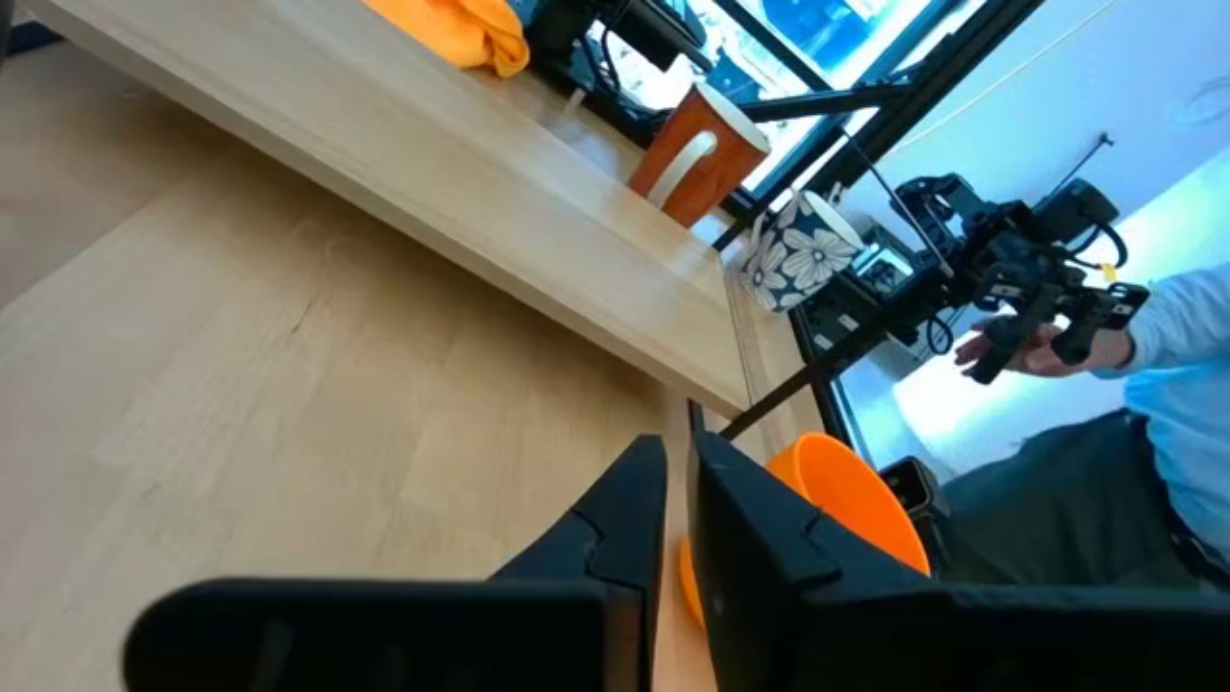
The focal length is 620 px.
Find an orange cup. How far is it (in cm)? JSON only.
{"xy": [817, 464], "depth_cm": 31.2}
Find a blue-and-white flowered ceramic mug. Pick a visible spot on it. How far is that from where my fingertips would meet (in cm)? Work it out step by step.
Where the fingertips would meet: pixel (678, 461), depth ≈ 11.0 cm
Blue-and-white flowered ceramic mug: pixel (804, 241), depth ≈ 59.6 cm
Forward = object depth − fingertip depth = 59.6 − 11.0 = 48.6 cm
Right of the fingertips ≈ 16.6 cm
Down from the fingertips ≈ -12.6 cm
Straight-line distance = √(forward² + right² + down²) = √(48.6² + 16.6² + (-12.6)²) = 52.9 cm
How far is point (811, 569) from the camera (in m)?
0.06
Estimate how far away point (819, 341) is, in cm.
68.4
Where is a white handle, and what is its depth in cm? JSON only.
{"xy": [702, 145], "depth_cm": 52.4}
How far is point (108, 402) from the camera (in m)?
0.20
